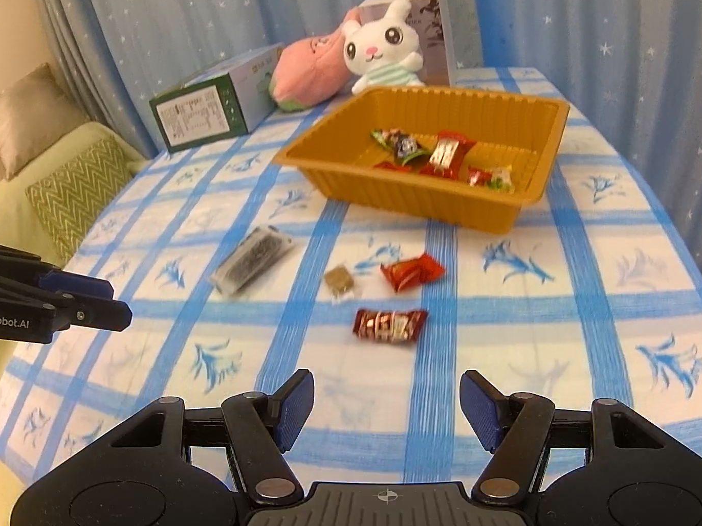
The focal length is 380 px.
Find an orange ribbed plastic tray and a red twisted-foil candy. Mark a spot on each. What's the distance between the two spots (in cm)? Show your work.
Orange ribbed plastic tray: pixel (514, 129), depth ≈ 41.2 cm
Red twisted-foil candy: pixel (375, 325), depth ≈ 27.4 cm
Difference in the image plane ≈ 26.8 cm
Depth difference = 41.2 − 27.4 = 13.8 cm
Distance = √(difference in the image plane² + depth difference²) = √(26.8² + 13.8²) = 30.1 cm
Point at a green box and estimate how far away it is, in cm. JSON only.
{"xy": [224, 101], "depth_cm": 58.0}
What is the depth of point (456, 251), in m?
0.329
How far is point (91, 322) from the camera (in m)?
0.177
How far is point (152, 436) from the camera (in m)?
0.073
